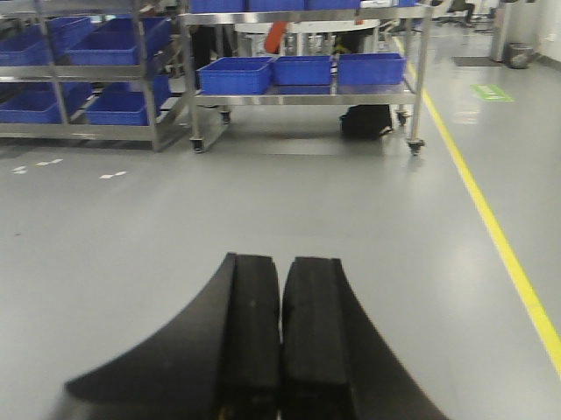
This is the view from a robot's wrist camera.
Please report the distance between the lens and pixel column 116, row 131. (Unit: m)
2.9 m

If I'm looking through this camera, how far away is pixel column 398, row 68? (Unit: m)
2.8 m

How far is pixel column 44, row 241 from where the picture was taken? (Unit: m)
1.9 m

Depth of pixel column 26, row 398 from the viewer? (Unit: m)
1.2 m

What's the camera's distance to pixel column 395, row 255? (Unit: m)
1.7 m

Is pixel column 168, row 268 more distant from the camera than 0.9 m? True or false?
true

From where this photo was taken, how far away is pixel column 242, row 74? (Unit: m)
2.7 m

